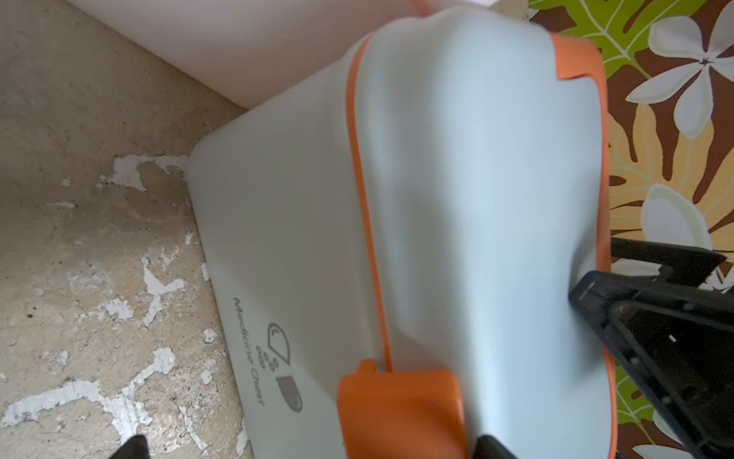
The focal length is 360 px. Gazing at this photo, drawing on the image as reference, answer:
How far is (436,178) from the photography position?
0.312 ft

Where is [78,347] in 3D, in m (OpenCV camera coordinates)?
(-0.131, 0.050, 0.144)

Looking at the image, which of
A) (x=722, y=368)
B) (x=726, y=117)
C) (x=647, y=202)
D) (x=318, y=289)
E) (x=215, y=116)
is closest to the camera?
(x=318, y=289)

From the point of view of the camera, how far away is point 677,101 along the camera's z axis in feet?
1.80

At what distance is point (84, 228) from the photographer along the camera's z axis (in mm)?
148

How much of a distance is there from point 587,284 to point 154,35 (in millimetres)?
210

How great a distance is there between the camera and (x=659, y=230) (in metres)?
0.58

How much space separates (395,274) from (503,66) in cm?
5.9

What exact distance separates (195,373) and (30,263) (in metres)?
0.09

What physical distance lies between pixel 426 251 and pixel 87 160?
0.16 meters

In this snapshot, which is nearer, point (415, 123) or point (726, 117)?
point (415, 123)

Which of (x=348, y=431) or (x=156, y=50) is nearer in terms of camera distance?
(x=348, y=431)

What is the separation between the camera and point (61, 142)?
143mm

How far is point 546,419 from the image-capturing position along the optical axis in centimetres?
13.5

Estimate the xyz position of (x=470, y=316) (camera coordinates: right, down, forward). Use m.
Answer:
(0.026, 0.022, 0.099)

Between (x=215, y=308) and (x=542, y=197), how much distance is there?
0.545 feet

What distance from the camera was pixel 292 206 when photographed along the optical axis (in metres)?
0.13

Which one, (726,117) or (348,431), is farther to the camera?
(726,117)

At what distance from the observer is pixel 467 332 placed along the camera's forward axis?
0.327 ft

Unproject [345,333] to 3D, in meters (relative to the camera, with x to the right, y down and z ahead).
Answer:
(-0.008, 0.034, 0.123)

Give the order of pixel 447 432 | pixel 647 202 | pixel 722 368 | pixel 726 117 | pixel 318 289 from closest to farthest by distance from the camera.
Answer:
pixel 447 432 → pixel 318 289 → pixel 722 368 → pixel 726 117 → pixel 647 202

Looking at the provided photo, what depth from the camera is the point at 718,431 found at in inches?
5.65

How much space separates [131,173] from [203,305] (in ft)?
0.24
